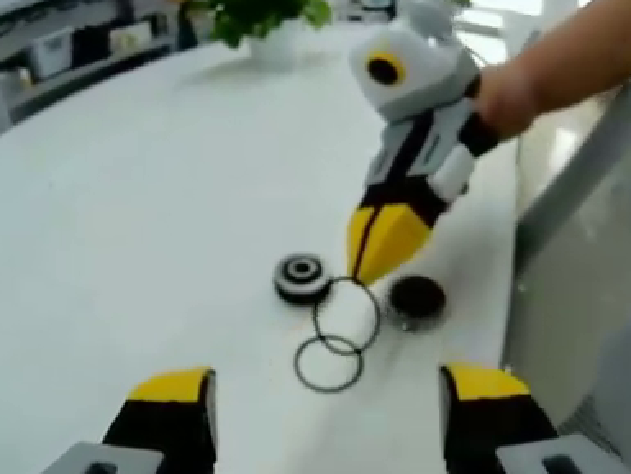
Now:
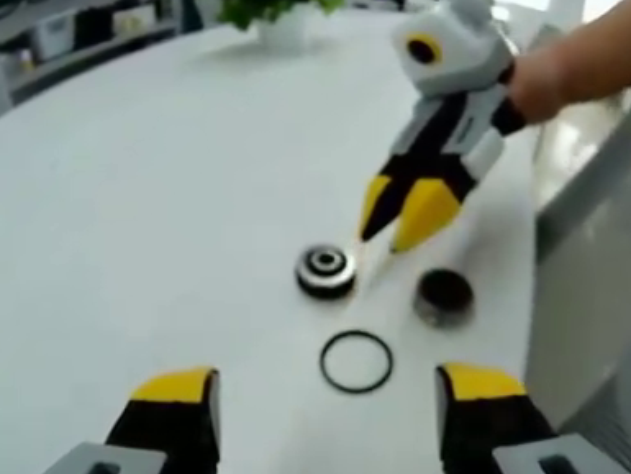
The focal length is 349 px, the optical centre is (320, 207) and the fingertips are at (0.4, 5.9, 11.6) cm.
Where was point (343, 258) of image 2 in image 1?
[318, 266]
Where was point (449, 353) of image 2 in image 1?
[424, 355]
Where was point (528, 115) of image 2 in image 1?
[500, 128]
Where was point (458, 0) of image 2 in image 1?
[418, 14]
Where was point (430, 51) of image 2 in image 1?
[392, 70]
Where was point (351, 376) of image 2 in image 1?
[323, 377]
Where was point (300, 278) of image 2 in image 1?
[278, 285]
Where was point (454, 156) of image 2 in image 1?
[421, 177]
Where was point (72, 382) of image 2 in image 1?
[70, 391]
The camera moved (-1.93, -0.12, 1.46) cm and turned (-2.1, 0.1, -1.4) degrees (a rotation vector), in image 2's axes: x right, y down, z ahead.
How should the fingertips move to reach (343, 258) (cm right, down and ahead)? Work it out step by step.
Match in image 1: (318, 266)
Lens distortion: small
Without the rotation = (318, 266) rotated by (2.1, -0.1, 1.4) degrees = (316, 253)
Shift in x = 316 - 343 = -27 px
Pixels from centre = 316 - 320 = -4 px
Depth = (focal length * move right - pixels from centre * move ahead) / shift = (349 * (-1.93) - (-4) * 1.46) / (-27) = (-673.57 - (-5.84)) / (-27) = -667.73 / (-27) = 24.7 cm
Right of the camera = (x - centre x) * depth / focal length = (343 - 320) * 24.7 / 349 = 1.6 cm
Down from the camera = (y - centre y) * depth / focal length = (258 - 207) * 24.7 / 349 = 3.6 cm
From the fingertips = (right, down, depth) - fingertips = (1.6, 3.6, 24.7) - (0.4, 5.9, 11.6) = (1.2, -2.3, 13.1) cm
Would the fingertips close on that exact spot? no
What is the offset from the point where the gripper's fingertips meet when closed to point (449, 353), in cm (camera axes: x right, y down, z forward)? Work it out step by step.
Match in image 1: (424, 355)
Lens distortion: too large to triangulate
Depth ~ 20.2 cm
Right of the camera ~ 8.4 cm
Down from the camera ~ 9.5 cm
From the fingertips = (right, down, depth) - fingertips = (8.4, 9.5, 20.2) - (0.4, 5.9, 11.6) = (8.0, 3.6, 8.6) cm
Would the fingertips close on that exact spot? no
